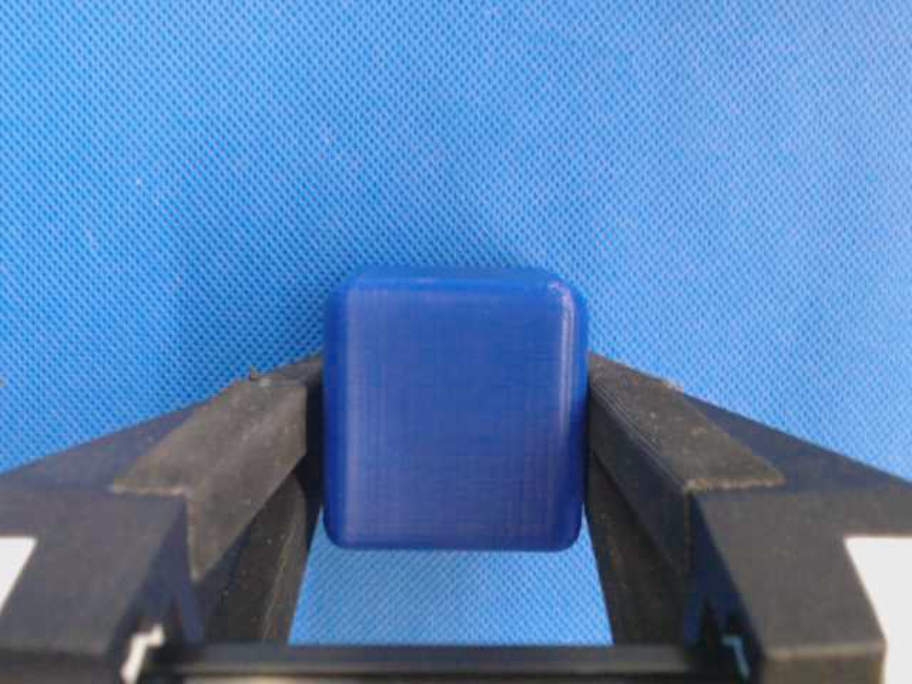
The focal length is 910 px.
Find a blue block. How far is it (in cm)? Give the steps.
Position in the image: (453, 409)
Opposite edges: (324, 408), (585, 411)
Size in pixels = sqrt((585 - 324)**2 + (411 - 408)**2) = 261 px
Physical size ~ 3.7 cm
Distance = focal length * physical size / size in pixels = 910 * 3.7 / 261 = 12.9 cm
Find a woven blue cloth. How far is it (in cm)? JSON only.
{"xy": [458, 127], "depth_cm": 16.5}
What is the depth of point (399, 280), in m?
0.13
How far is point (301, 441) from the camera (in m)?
0.13
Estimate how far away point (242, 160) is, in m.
0.16
